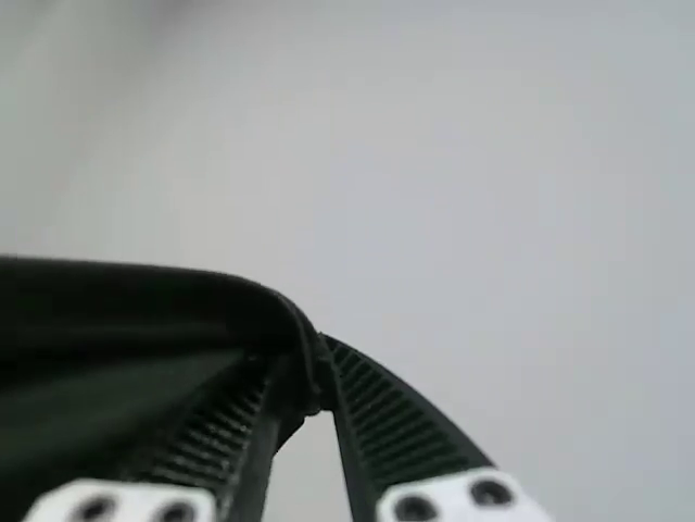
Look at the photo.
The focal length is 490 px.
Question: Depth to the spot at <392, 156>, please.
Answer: Approximately 459 millimetres.

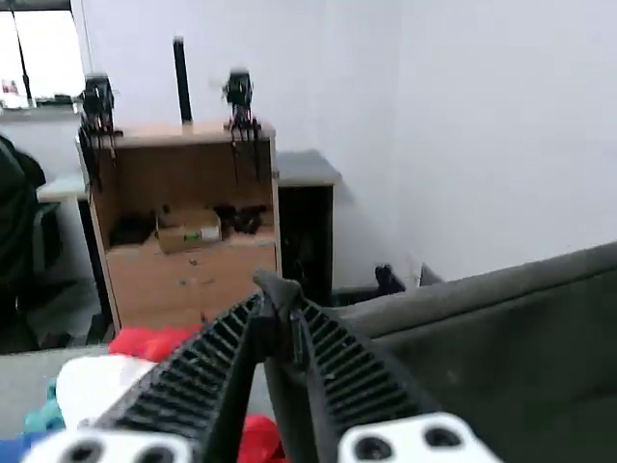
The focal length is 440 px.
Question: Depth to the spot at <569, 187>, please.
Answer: Approximately 1019 millimetres.

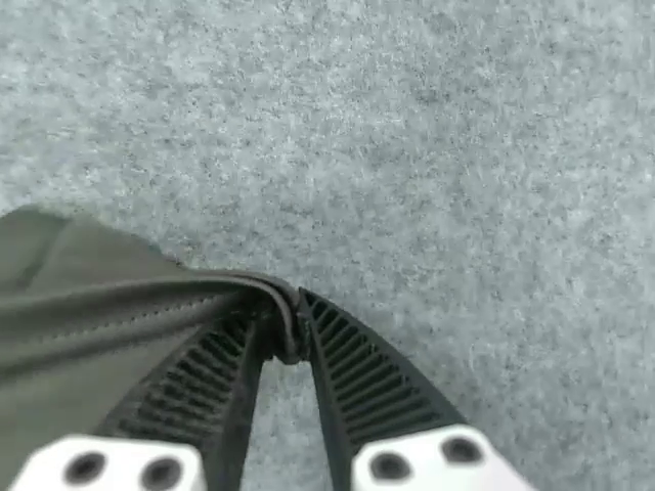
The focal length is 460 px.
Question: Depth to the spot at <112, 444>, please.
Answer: Approximately 75 millimetres.

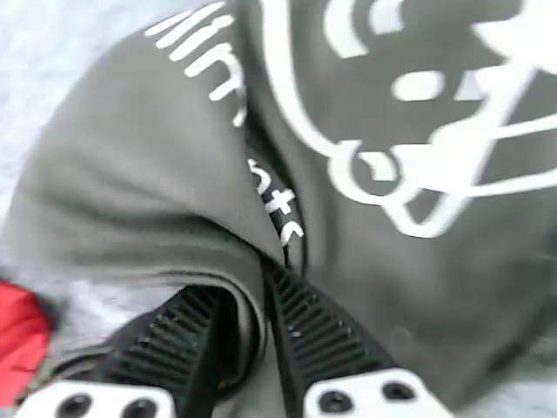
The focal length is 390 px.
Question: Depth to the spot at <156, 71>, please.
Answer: Approximately 144 millimetres.

